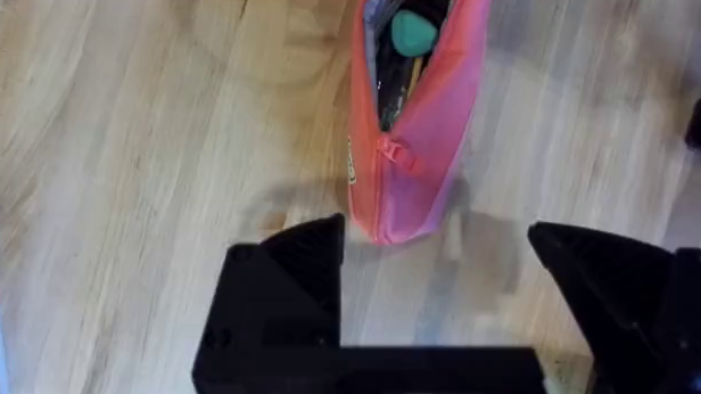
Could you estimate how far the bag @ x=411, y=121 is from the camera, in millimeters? About 288 millimeters
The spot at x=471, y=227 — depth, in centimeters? About 36 centimeters
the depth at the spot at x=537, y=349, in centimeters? About 36 centimeters
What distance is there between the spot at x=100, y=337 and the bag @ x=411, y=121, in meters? About 0.33 meters
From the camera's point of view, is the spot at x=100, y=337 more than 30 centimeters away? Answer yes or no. Yes
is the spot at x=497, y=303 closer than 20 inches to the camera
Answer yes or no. Yes
